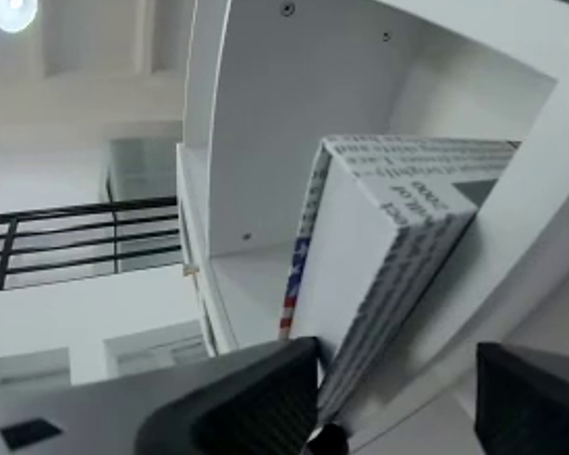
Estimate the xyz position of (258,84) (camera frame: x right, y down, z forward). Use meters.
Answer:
(-0.033, -0.146, 0.316)

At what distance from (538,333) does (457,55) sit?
0.32 meters

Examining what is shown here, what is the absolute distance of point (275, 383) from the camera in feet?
0.26

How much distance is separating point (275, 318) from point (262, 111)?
0.26 metres

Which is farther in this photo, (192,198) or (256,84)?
(192,198)

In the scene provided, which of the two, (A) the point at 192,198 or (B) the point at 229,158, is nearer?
(B) the point at 229,158

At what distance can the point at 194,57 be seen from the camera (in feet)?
1.81

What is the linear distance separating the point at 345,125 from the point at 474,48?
0.613 feet

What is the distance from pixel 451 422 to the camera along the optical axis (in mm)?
332

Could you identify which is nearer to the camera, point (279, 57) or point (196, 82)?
point (279, 57)

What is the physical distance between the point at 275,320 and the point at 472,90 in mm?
371

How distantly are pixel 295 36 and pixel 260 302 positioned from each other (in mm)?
329

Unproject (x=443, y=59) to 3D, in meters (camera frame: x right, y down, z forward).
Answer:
(0.173, -0.196, 0.296)

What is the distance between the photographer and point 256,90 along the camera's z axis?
32.1 cm

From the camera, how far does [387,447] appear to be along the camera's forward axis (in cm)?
31.7

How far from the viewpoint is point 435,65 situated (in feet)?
1.02

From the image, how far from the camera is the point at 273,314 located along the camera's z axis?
1.410 ft

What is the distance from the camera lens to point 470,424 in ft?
1.08

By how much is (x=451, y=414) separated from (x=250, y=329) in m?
0.28

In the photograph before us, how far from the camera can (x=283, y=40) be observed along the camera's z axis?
286 mm

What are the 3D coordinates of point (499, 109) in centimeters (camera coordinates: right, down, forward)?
(20.5, -11.5, 24.2)
